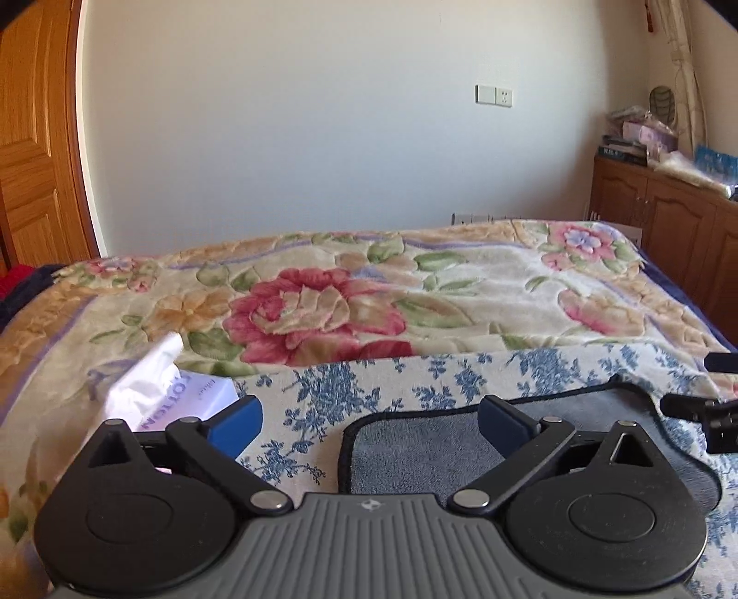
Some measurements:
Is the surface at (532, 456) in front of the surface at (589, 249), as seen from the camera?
Yes

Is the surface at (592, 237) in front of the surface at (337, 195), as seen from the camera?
Yes

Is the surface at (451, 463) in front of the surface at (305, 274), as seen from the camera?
Yes

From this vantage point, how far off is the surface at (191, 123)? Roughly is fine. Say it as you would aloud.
Forty-two inches

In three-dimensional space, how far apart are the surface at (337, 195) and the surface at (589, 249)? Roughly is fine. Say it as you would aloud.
Thirty-eight inches

